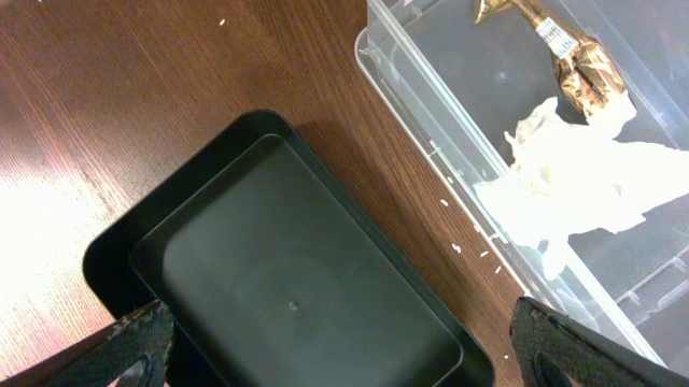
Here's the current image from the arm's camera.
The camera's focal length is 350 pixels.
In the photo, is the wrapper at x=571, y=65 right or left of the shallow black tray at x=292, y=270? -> Right.
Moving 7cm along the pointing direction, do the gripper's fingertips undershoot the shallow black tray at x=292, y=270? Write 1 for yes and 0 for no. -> 1
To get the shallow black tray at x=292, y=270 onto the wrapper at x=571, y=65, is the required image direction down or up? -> Up.
